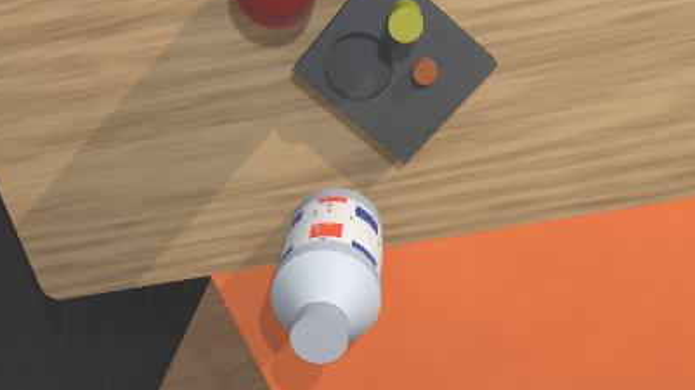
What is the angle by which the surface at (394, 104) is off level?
0°.

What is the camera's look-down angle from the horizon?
67°.

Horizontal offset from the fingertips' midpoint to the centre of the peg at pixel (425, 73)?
1 inch.

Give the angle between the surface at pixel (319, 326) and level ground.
0°.

